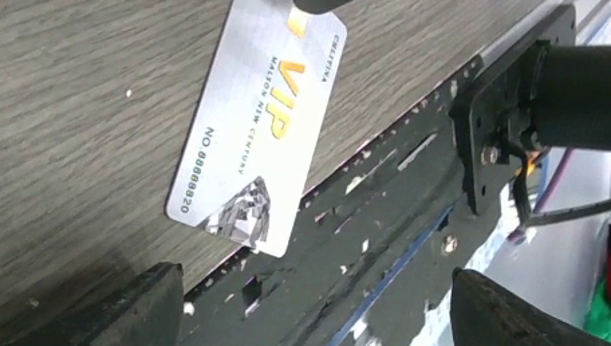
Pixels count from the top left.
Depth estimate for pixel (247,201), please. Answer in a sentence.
Along the camera's viewing axis, pixel (247,201) is 7.1 inches out.
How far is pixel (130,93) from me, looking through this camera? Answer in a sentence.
Pixel (130,93) lies at roughly 5.6 inches from the camera.
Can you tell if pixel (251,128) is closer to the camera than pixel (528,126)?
Yes
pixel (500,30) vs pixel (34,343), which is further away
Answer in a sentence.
Between pixel (500,30) and pixel (34,343), the object deeper in the scene is pixel (500,30).
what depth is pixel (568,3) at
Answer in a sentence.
Judging by eye, pixel (568,3) is 17.3 inches from the camera.
